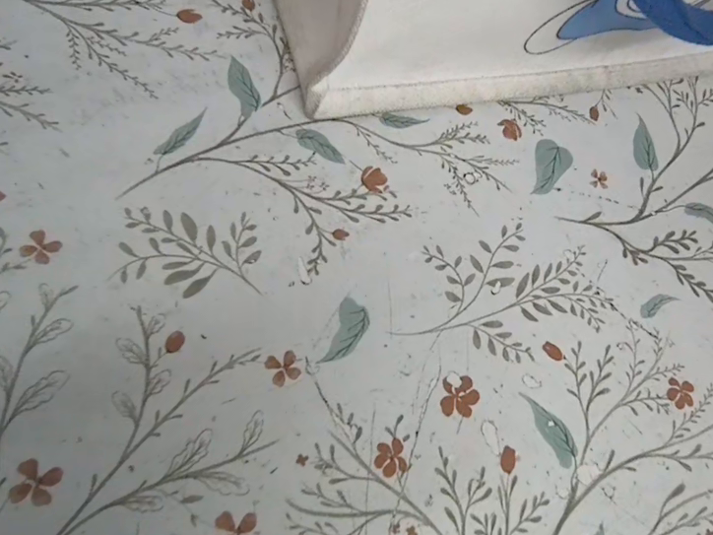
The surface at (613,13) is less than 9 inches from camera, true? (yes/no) No.
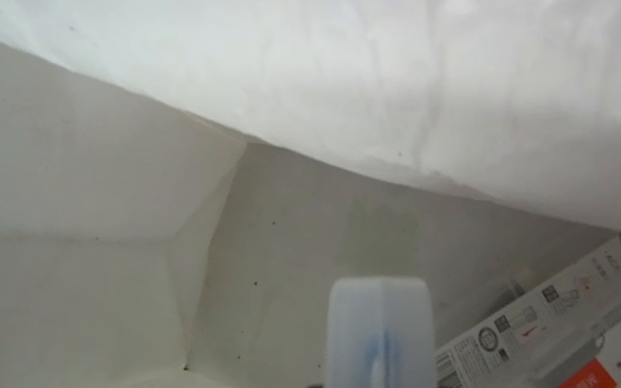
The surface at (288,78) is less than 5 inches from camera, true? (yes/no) Yes.
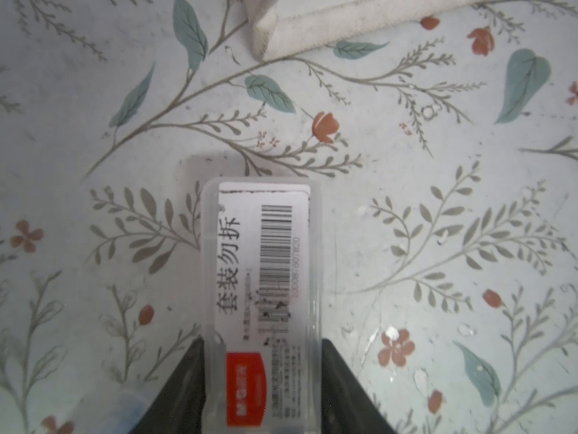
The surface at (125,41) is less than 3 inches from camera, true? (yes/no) No.
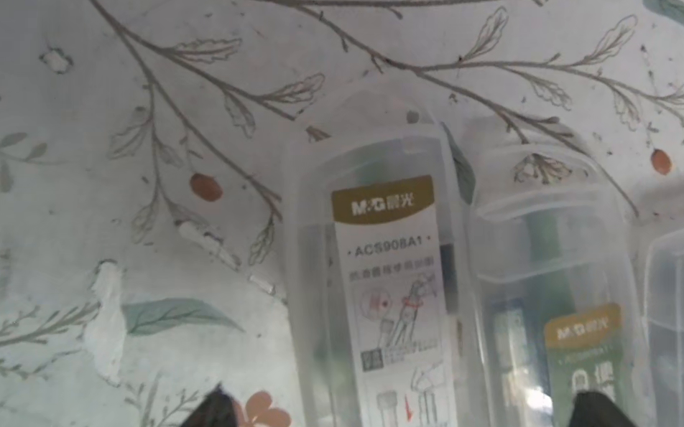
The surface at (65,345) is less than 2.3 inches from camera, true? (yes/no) No.
